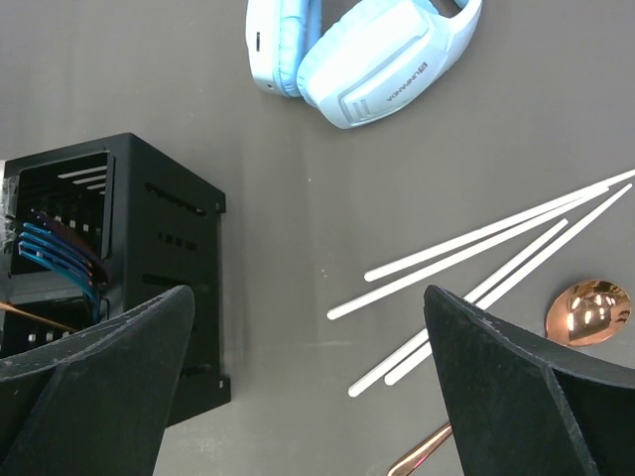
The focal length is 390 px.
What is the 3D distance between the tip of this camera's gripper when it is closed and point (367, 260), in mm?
181

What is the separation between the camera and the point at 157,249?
26.1 cm

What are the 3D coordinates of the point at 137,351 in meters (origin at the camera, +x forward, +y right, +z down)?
(0.101, -0.047, 0.029)

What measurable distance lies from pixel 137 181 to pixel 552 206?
0.986 feet

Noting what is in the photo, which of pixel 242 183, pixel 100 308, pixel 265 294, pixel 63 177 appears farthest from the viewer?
pixel 242 183

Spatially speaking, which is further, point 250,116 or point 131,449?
point 250,116

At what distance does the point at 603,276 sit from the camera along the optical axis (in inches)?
10.95

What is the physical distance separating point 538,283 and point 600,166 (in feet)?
0.336

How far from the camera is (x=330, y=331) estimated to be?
1.051 ft

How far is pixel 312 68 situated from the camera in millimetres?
284

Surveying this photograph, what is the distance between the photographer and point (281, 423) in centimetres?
31.5

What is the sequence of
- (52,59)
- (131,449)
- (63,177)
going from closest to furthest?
(131,449)
(63,177)
(52,59)

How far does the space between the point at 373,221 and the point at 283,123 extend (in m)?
0.132

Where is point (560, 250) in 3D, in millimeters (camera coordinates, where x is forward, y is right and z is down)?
(289, 182, 7)

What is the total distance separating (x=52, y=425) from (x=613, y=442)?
0.092 metres

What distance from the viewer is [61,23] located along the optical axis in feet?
1.584

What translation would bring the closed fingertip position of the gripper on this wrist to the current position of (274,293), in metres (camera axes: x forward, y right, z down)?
(0.190, -0.034, 0.025)

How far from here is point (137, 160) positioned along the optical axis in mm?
254

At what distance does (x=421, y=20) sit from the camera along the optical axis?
0.262 m

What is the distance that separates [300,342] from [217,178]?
0.577ft

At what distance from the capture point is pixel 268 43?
0.297 m

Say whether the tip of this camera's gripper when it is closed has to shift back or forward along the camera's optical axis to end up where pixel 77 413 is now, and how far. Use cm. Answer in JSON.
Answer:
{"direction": "back", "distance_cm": 7.3}

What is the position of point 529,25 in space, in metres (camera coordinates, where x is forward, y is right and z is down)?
(0.330, 0.182, -0.185)

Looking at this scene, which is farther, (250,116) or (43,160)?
(250,116)

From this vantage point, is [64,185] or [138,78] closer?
[64,185]

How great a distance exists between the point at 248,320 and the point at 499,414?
272 millimetres

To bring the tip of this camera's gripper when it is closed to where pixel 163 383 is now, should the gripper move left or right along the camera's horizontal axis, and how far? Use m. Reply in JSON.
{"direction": "left", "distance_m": 0.044}
